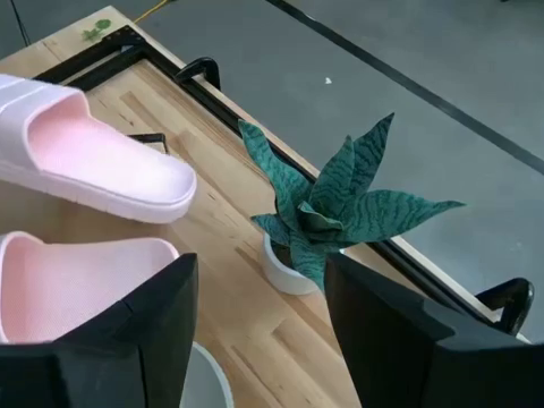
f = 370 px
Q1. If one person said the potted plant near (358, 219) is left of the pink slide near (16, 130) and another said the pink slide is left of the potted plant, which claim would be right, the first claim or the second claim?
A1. The second claim.

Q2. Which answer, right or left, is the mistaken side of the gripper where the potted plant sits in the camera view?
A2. Left.

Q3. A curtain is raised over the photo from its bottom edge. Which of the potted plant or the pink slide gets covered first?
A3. The potted plant.

